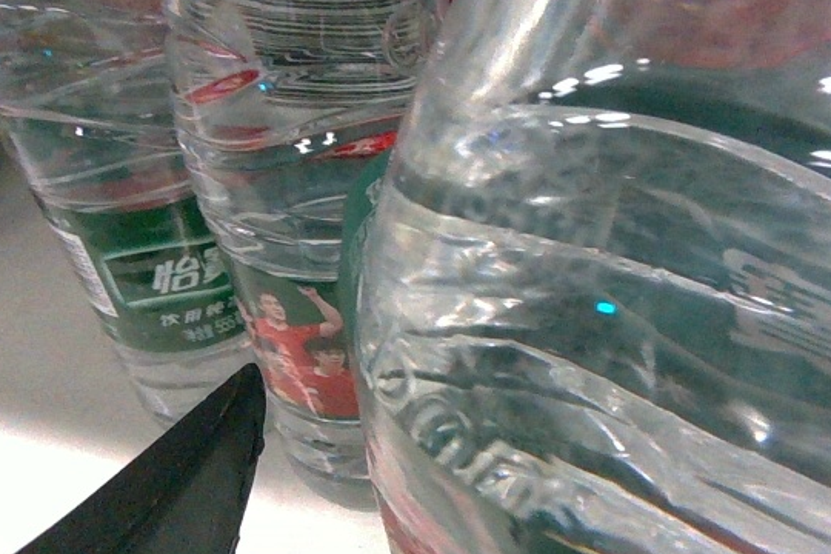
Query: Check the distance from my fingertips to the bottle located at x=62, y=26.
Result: 0.127 m
